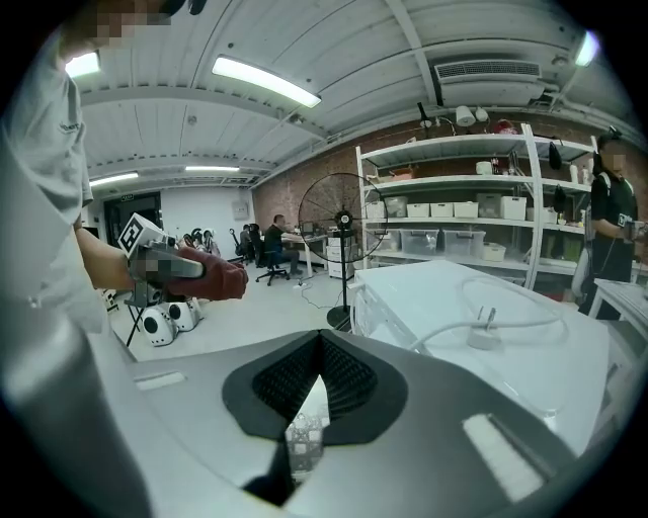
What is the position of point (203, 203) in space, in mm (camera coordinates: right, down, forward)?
(-3754, -1619, 3908)

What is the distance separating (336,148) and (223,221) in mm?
4030

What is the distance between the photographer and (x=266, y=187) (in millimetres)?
4354

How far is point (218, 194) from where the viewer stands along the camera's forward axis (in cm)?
418.6

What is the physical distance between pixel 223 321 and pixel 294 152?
382.2cm

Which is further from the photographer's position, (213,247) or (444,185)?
(213,247)

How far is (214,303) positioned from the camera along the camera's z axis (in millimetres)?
2055

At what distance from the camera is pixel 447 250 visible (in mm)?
1385

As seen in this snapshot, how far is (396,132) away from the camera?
74.57 inches

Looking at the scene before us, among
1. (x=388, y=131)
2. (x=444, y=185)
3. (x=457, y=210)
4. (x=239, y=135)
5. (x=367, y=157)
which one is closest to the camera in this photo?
(x=457, y=210)

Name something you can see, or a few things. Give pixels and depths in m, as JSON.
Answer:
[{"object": "microwave", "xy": [435, 299], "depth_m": 0.204}]

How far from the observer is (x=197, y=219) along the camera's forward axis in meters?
3.86

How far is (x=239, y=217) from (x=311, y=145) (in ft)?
10.97

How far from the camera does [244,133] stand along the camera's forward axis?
220.2 centimetres

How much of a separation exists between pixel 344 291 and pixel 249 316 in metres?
1.23

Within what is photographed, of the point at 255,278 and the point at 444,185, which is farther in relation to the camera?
the point at 255,278

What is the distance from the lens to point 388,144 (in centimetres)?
203.1

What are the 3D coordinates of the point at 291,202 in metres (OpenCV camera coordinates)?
(-0.836, -1.362, 3.767)
